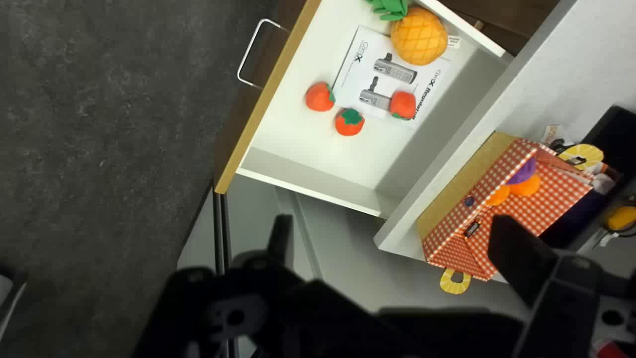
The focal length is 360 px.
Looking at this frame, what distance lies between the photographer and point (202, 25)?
1.246m

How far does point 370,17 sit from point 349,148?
0.827 ft

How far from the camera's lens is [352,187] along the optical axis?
2.579ft

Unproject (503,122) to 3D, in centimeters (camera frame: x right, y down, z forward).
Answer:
(31.3, -9.8, 61.9)

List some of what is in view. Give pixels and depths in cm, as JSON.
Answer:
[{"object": "printed sheet", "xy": [367, 54], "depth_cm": 64.8}, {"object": "plush pineapple", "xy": [419, 36], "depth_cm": 57.6}]

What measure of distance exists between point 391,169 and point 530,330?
0.740 meters

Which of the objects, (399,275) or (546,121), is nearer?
(546,121)

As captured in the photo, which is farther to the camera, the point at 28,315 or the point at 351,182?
the point at 28,315

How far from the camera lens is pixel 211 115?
1425 mm

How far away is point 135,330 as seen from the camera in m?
2.007

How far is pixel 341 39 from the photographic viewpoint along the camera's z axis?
62.6 centimetres

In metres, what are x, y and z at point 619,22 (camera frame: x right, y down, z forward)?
(0.454, -0.238, 0.551)

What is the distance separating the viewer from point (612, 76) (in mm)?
614

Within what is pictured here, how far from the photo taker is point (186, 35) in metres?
1.251

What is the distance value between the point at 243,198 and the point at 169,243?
0.827 m

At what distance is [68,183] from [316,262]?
1.226 meters

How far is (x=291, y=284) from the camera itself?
0.101m

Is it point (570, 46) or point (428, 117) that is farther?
point (428, 117)
